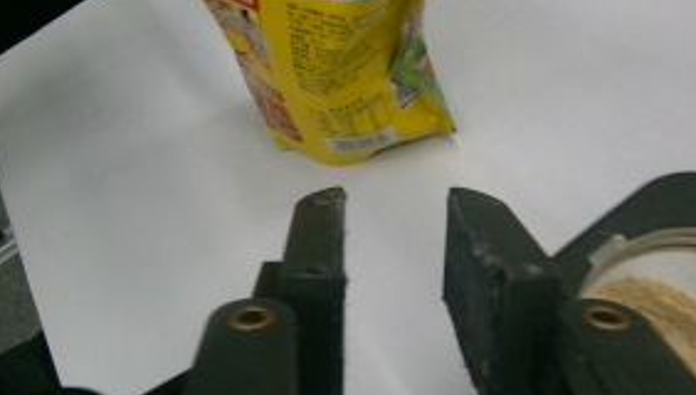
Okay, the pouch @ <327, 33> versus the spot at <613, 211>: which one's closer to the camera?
The spot at <613, 211>.
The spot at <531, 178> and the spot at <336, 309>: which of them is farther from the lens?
The spot at <531, 178>.
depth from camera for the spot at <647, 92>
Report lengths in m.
About 0.244 m.
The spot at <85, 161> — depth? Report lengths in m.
About 0.322 m.
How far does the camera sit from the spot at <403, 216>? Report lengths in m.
About 0.245 m.
